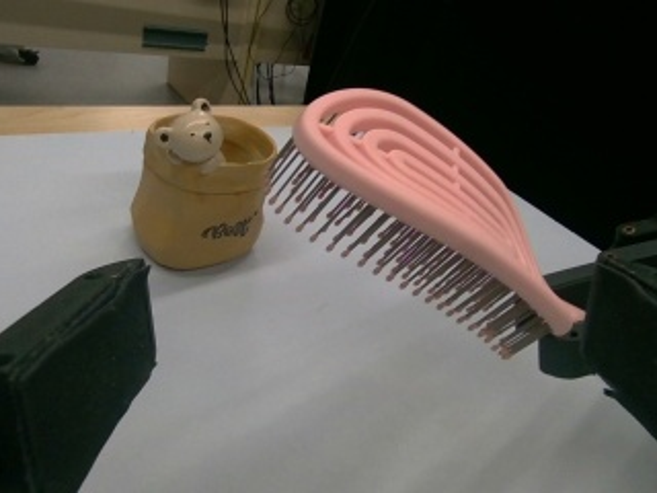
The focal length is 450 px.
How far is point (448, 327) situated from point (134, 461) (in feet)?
0.706

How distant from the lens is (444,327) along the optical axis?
1.034ft

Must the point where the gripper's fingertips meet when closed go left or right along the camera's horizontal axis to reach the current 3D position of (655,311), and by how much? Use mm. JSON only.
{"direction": "right", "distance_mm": 45}

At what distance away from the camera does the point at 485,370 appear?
11.53 inches

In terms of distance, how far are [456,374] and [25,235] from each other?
279 mm

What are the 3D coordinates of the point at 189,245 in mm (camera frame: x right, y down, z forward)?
(-83, -1, 264)

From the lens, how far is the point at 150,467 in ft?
0.604

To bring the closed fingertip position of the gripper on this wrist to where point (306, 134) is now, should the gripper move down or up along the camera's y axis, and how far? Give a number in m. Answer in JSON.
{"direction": "up", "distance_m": 0.037}

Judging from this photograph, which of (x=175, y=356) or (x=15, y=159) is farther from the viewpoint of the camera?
(x=15, y=159)

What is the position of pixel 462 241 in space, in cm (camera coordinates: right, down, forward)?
(3.5, -0.1, 11.6)

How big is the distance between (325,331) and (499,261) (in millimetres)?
171

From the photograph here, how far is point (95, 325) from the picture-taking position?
0.068m

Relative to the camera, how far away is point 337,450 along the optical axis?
217 mm

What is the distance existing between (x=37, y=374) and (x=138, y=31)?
5.060ft

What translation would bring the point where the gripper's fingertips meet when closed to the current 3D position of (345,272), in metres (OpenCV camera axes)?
(0.005, 0.013, 0.220)

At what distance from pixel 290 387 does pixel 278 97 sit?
5.877 ft

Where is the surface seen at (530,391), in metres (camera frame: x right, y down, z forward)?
(0.131, 0.094, 0.291)

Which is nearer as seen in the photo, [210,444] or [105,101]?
[210,444]

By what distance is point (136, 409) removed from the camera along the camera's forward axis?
20.1 cm

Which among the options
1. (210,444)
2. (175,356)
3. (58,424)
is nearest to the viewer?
(58,424)

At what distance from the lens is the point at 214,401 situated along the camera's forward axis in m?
0.217

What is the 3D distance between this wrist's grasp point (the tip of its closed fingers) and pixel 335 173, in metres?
0.027

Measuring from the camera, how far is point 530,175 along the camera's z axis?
3.839 ft

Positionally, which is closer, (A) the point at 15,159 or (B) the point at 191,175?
(B) the point at 191,175

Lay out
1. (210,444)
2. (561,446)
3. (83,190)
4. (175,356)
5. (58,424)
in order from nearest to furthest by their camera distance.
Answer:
(58,424)
(210,444)
(175,356)
(561,446)
(83,190)

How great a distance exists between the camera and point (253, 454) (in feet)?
0.662

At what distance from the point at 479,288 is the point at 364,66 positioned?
1.468 m
